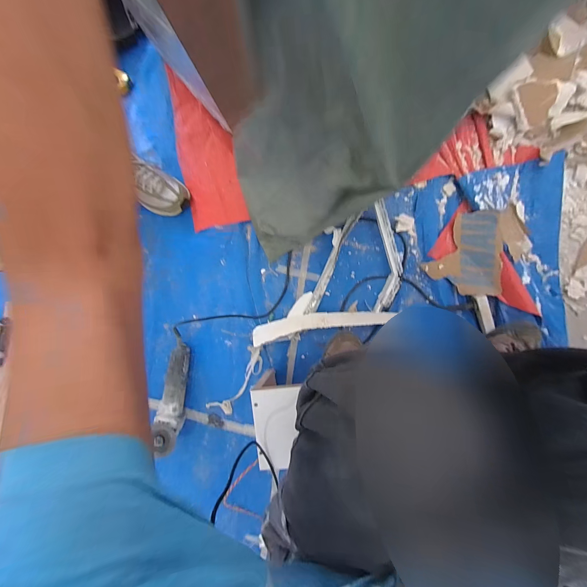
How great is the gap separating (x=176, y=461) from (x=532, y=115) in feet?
4.27

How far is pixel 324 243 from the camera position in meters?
0.76

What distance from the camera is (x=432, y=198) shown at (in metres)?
0.72

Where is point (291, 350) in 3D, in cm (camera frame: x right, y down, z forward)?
(-0.5, 16.0, 78.7)

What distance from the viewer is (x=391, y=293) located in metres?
0.73

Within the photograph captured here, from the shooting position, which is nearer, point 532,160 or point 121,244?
point 121,244

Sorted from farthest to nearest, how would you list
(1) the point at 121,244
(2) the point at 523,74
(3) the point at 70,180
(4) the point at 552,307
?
1. (4) the point at 552,307
2. (2) the point at 523,74
3. (1) the point at 121,244
4. (3) the point at 70,180

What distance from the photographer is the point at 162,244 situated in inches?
31.09

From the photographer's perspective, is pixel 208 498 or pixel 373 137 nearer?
pixel 373 137

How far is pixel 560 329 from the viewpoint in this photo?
0.68 meters

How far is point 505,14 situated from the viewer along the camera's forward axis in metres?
0.21

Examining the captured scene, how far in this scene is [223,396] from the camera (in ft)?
2.66

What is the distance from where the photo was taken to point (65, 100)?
0.13 meters

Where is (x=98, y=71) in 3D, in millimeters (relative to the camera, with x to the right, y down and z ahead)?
(-103, -117, 148)

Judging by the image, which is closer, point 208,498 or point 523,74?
point 523,74

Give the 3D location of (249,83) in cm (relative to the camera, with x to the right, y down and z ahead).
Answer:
(-6.2, -29.8, 39.9)

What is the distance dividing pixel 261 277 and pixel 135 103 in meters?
0.59

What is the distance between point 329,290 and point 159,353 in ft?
1.72

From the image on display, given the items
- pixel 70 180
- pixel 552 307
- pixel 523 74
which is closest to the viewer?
pixel 70 180

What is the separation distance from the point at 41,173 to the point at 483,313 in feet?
2.66

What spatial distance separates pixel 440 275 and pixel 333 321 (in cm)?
30.0

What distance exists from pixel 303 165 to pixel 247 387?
1.879ft

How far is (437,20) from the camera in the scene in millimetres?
235
